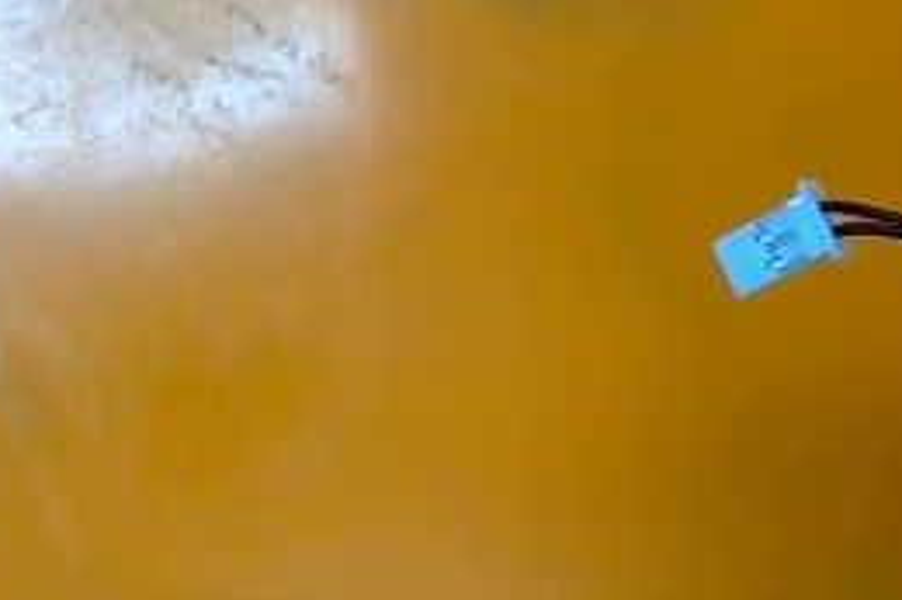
[request] Which image direction, left or right, takes a centred tool toward the white plug?
[reply] right
[request] Sliding the camera sideways to get the white plug out of the shot quickest, which way should it move, left or right?
[reply] left
